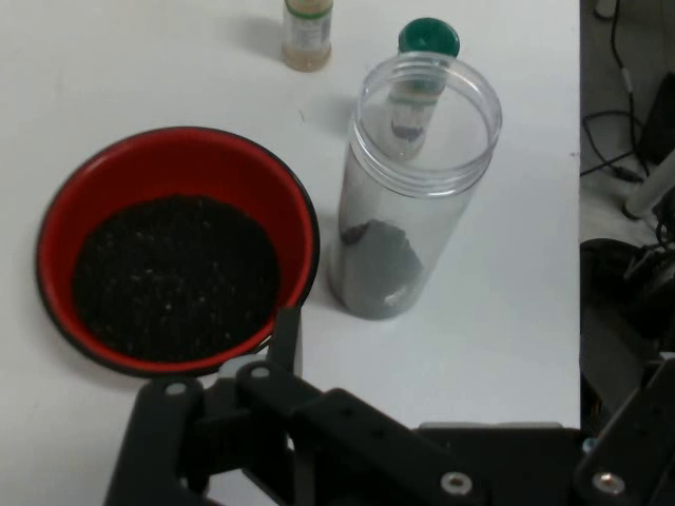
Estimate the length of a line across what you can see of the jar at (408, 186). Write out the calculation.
True size ~ 5.8 cm
Opposite edges: (345, 166), (466, 206)
Size in the image = sqrt((466 - 345)**2 + (206 - 166)**2) = 127 px
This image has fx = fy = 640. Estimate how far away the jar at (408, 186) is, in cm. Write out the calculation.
Distance = focal length * true size / size in the image = 640 * 5.8 / 127 = 29.2 cm
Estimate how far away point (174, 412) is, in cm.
12.1
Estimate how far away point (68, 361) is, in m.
0.382
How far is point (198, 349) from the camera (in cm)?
35.4
